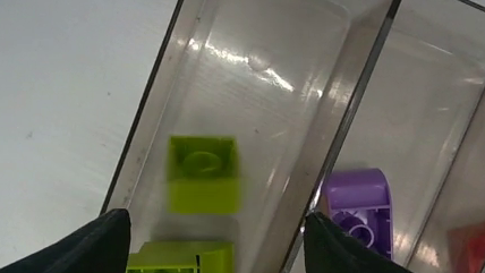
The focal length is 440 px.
**Camera-to-purple brick seen at (356, 194) range? Roughly is fine. Reply in plain English.**
Depth: 0.21 meters.

**is the lime green brick seen at (203, 165) thinner than 0.06 meters across**
yes

**depth from camera for the lime green brick seen at (203, 165)
Roughly is fine. Reply in plain English.**
It's about 0.22 meters away.

